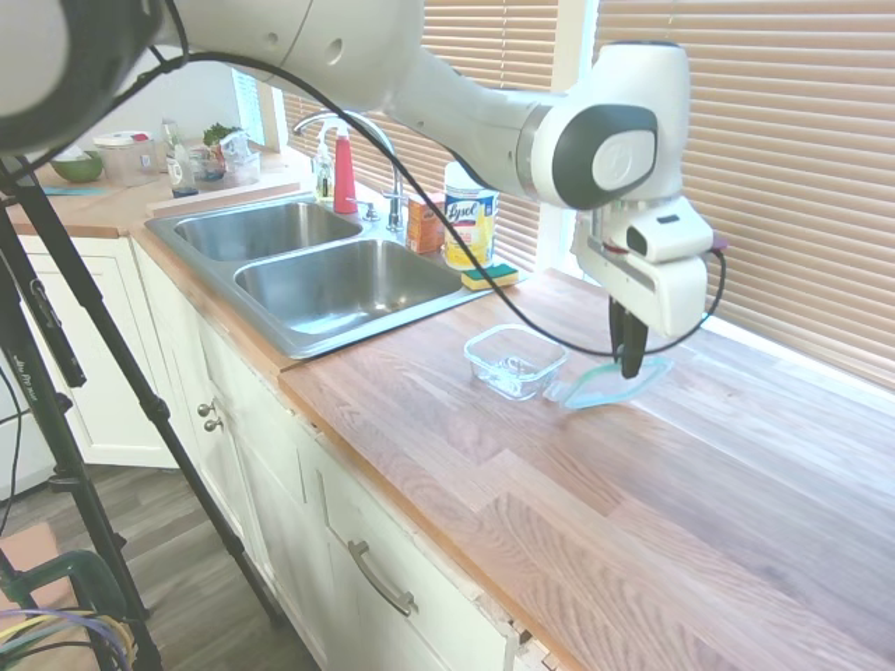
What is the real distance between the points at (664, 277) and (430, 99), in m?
0.26
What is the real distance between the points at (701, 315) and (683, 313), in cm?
2.0
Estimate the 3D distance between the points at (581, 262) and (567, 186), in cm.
23.8
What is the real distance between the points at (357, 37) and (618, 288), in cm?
38.7
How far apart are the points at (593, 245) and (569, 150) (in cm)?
22.0
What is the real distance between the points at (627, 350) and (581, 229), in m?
0.15
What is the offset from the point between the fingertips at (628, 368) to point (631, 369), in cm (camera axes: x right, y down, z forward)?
0.0, 0.1, -1.0
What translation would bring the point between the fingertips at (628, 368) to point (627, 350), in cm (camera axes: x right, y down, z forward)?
-1.2, -2.2, -3.2
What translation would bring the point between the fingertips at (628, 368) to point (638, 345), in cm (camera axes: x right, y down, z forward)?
0.0, -2.7, -3.3
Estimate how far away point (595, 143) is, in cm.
42.7
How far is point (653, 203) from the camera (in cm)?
50.9
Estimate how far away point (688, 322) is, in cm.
51.0
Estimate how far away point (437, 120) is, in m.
0.48
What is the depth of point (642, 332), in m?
0.61
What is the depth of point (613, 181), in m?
0.45
